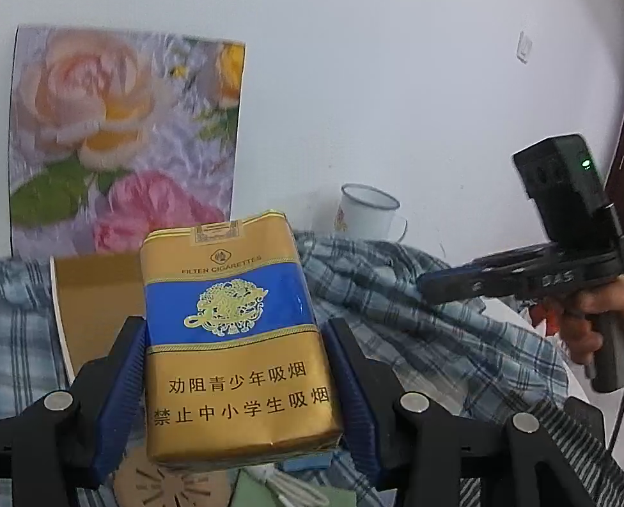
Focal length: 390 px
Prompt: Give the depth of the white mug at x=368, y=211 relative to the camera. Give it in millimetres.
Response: 632

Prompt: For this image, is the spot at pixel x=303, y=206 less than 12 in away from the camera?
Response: no

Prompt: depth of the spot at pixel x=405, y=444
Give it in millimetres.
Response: 75

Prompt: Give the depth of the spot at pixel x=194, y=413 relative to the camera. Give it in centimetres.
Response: 9.4

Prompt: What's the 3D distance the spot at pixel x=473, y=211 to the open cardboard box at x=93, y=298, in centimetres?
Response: 106.0

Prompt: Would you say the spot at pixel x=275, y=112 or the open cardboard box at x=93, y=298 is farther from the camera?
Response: spot at pixel x=275, y=112

